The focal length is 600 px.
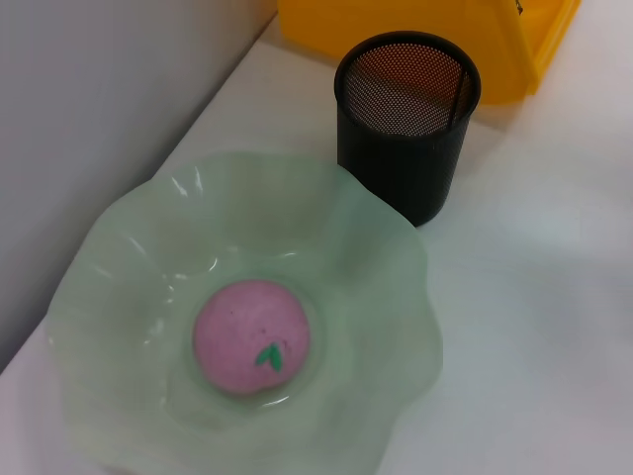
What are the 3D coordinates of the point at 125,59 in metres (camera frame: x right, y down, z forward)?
(-0.116, -0.114, 0.382)

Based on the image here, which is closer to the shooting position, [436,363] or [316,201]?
[436,363]

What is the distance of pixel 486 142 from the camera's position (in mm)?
452

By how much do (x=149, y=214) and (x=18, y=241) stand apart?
7.8 cm

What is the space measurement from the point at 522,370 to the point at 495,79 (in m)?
0.20

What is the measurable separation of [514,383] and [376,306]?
9.4 centimetres

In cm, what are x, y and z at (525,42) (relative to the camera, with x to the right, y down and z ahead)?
(13.6, -12.6, 38.4)

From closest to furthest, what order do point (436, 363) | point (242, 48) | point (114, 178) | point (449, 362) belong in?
point (436, 363) → point (449, 362) → point (114, 178) → point (242, 48)

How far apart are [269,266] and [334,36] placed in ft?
0.64

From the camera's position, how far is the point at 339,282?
1.291 feet

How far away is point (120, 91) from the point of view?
1.283ft

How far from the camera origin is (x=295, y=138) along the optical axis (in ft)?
1.52

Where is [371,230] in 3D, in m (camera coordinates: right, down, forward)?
(0.038, -0.007, 0.371)

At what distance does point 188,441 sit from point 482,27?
1.035ft

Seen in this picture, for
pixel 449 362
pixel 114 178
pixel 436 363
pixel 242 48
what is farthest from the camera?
pixel 242 48

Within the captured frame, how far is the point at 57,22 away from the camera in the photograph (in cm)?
32.1

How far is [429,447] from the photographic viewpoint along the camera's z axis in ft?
1.15

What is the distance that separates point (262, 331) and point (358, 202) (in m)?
0.10

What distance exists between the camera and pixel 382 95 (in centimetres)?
40.3

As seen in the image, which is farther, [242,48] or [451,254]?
[242,48]

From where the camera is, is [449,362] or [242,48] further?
[242,48]

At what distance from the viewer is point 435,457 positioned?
1.139 ft

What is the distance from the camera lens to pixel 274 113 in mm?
476
